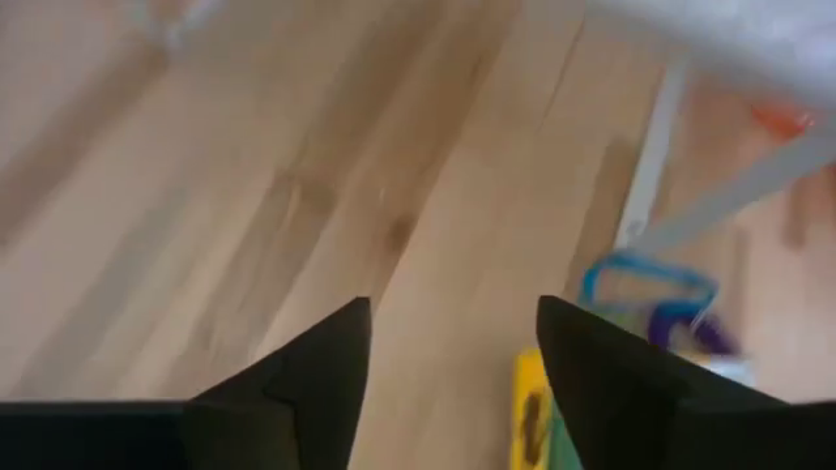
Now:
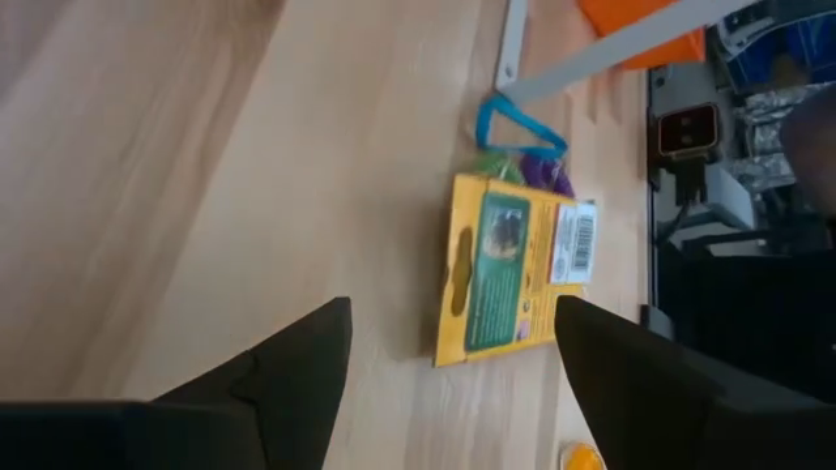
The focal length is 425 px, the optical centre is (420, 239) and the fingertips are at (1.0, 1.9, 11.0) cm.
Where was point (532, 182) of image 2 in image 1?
[658, 340]
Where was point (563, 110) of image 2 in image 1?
[732, 246]
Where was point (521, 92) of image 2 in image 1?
[651, 243]
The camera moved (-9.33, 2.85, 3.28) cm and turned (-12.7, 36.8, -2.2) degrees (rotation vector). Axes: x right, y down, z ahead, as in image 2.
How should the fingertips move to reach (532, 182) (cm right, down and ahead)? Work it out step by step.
In image 1: (658, 340)
Lens distortion: small
With the camera's turn undone = (658, 340) rotated by (12.7, -36.8, 2.2) degrees = (359, 238)
Disparity in x = 359 - 532 = -173 px
Pixels from centre = 359 - 420 = -61 px
Depth = (focal length · move right - pixels from centre · move ahead) / disparity = (425 · (-9.33) - (-61) · 3.28) / (-173) = (-3965.25 - (-200.08)) / (-173) = -3765.17 / (-173) = 21.8 cm
Right of the camera = (x - centre x) · depth / focal length = (532 - 420) · 21.8 / 425 = 5.7 cm
Down from the camera = (y - centre y) · depth / focal length = (182 - 239) · 21.8 / 425 = -2.9 cm
From the fingertips = (right, down, depth) - fingertips = (5.7, -2.9, 21.8) - (1.0, 1.9, 11.0) = (4.7, -4.8, 10.8) cm
Would the fingertips close on that exact spot? no
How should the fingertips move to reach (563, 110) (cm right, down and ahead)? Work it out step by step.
In image 1: (732, 246)
Lens distortion: small
With the camera's turn undone = (732, 246) rotated by (12.7, -36.8, 2.2) degrees = (419, 161)
Disparity in x = 419 - 563 = -144 px
Pixels from centre = 419 - 420 = -1 px
Depth = (focal length · move right - pixels from centre · move ahead) / disparity = (425 · (-9.33) - (-1) · 3.28) / (-144) = (-3965.25 - (-3.28)) / (-144) = -3961.97 / (-144) = 27.5 cm
Right of the camera = (x - centre x) · depth / focal length = (563 - 420) · 27.5 / 425 = 9.3 cm
Down from the camera = (y - centre y) · depth / focal length = (110 - 239) · 27.5 / 425 = -8.3 cm
From the fingertips = (right, down, depth) - fingertips = (9.3, -8.3, 27.5) - (1.0, 1.9, 11.0) = (8.3, -10.2, 16.5) cm
Would the fingertips close on that exact spot? no
